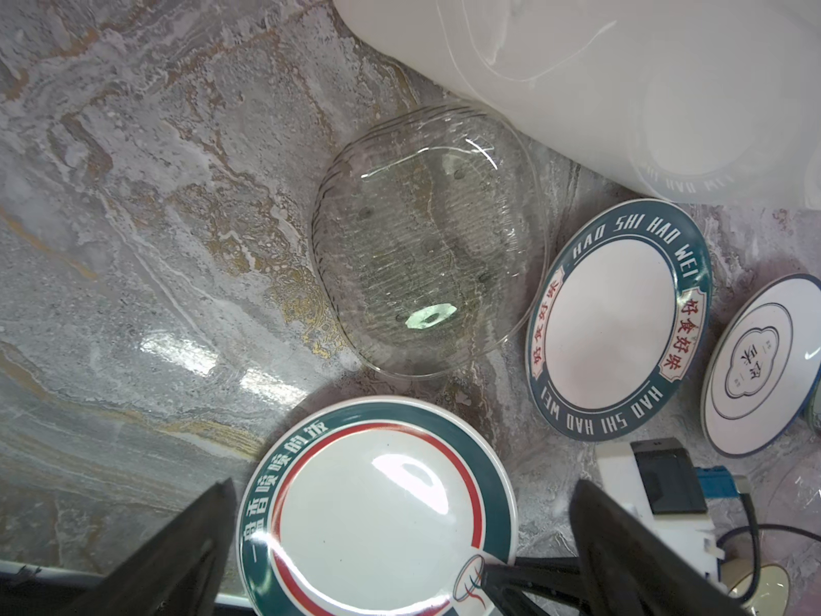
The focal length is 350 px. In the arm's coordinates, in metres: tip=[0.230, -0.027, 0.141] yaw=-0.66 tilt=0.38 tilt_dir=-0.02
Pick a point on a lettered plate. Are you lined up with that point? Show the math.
Lettered plate: at (623, 302)
Going straight down, the gripper lands at: (333, 337)
Offset right in the picture: about 0.231 m
Offset up in the picture: about 0.004 m
Picture right, in the arm's axes = (cos(yaw), sin(yaw)) = (cos(-0.66), sin(-0.66)) = (0.790, -0.613)
Picture up, in the arm's axes = (-sin(yaw), cos(yaw)) = (0.613, 0.790)
Move = offset right * picture right + offset up * picture up = 0.231 * (0.790, -0.613) + 0.004 * (0.613, 0.790) = (0.185, -0.138) m
New position = tip + move = (0.230, -0.027) + (0.185, -0.138) = (0.415, -0.165) m
Length of the move = sqrt(0.185^2 + (-0.138)^2) = 0.231 m
Lined up (within 0.02 m)? 0.231 >= 0.02, so no
